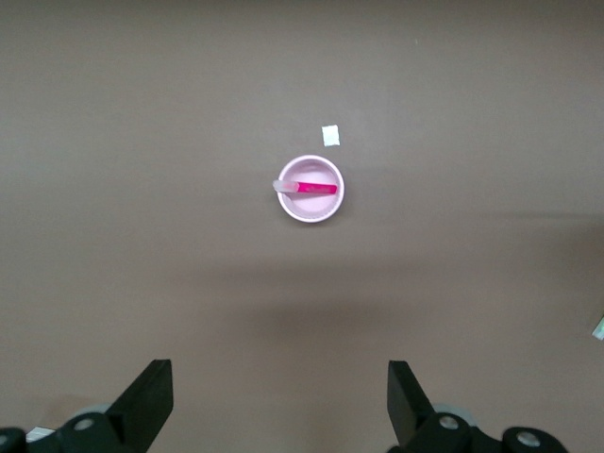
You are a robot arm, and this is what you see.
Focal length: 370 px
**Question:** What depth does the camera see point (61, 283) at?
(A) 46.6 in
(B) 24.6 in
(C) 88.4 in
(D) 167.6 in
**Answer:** B

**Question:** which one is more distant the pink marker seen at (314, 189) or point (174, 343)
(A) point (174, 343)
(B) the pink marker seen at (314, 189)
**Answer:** A

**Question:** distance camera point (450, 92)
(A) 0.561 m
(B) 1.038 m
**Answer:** A

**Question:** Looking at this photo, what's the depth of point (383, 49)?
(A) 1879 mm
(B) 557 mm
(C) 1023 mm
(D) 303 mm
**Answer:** B

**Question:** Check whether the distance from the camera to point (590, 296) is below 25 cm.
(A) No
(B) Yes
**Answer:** A

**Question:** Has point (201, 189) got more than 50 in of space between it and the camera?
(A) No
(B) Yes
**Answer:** A

